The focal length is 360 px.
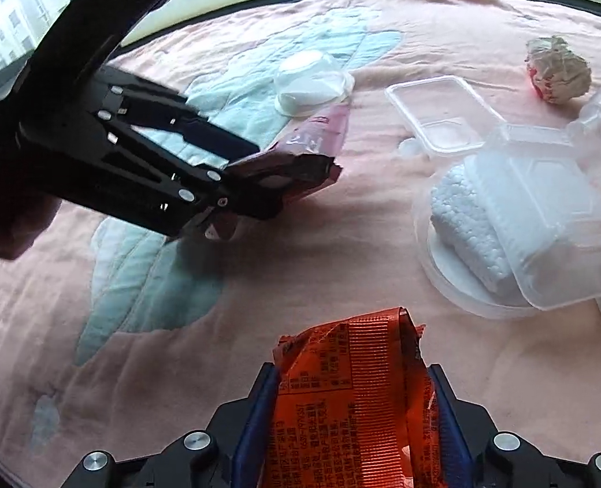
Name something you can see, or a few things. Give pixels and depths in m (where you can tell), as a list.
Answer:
- crumpled paper ball (559, 67): 0.194 m
- orange snack wrapper (360, 464): 0.083 m
- clear rectangular tray (441, 112)

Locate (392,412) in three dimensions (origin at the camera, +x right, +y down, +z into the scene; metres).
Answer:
(0.026, 0.048, 0.091)

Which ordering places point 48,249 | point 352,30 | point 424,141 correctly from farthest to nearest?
point 352,30
point 48,249
point 424,141

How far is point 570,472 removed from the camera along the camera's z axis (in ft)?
0.172

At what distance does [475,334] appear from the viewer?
0.459 feet

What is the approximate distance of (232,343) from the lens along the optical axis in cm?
17.0

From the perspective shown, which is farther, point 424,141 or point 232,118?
point 232,118

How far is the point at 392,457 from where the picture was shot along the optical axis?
82mm

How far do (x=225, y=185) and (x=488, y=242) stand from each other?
12.5cm

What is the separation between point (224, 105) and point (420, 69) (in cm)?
18.7

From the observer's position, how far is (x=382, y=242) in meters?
0.183

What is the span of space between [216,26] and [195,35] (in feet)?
0.135

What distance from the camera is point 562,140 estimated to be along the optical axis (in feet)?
0.433

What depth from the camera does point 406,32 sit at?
0.358 metres

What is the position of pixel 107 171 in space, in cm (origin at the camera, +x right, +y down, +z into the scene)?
(-7.3, -2.8, 11.9)

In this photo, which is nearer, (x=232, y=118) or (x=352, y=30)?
(x=232, y=118)

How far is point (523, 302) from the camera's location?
0.428 ft

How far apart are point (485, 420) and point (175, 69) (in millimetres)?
539
